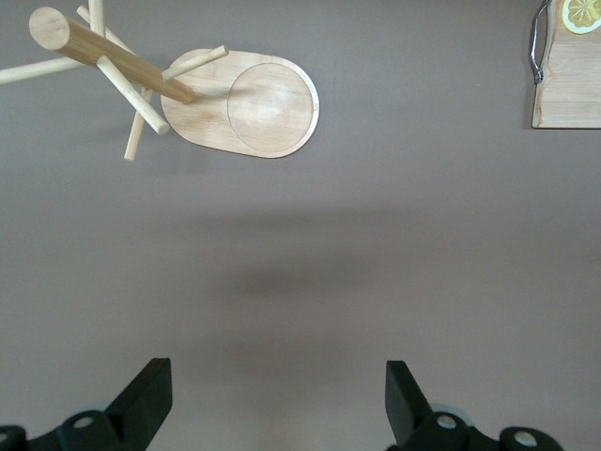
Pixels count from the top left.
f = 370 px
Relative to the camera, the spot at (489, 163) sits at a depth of 0.534 meters.
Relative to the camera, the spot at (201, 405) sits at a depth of 0.616 meters.
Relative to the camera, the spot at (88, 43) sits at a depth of 0.242 meters.
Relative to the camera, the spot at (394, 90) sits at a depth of 0.508 meters.
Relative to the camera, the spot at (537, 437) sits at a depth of 0.094 meters.
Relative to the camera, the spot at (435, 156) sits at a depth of 0.530 meters.
